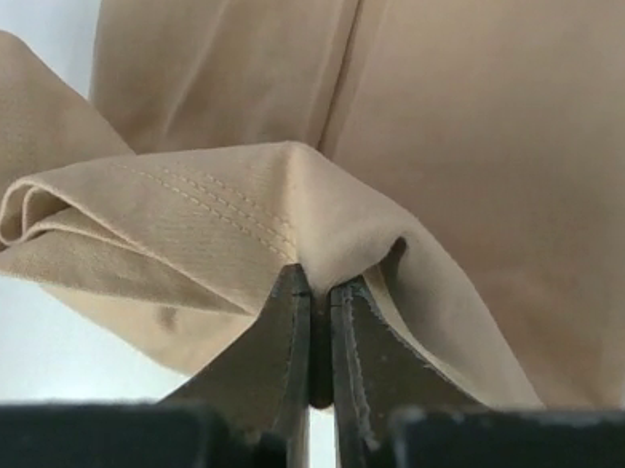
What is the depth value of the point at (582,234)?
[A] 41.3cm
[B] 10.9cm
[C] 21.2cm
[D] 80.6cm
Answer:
C
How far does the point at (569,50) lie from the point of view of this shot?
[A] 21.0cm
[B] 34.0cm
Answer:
A
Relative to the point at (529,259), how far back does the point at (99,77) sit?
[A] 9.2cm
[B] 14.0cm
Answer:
A
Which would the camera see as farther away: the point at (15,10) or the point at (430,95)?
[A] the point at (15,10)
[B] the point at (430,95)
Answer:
A
